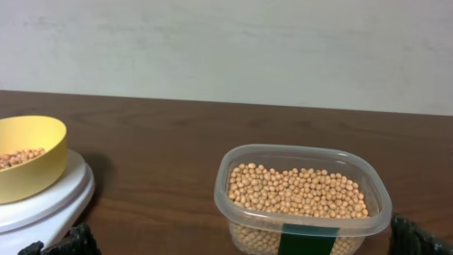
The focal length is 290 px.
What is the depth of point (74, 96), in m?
0.628
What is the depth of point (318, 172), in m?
0.327
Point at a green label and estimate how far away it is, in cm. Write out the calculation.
Position in the image: (304, 250)
Opposite edges: (281, 239), (331, 249)
Size in the image = sqrt((331 - 281)**2 + (249 - 239)**2) = 51 px
True size ~ 4.6 cm
Depth = focal length * true size / size in the image = 290 * 4.6 / 51 = 26.2 cm
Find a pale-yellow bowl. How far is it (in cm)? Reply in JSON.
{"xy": [11, 135], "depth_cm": 34.0}
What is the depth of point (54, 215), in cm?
29.5
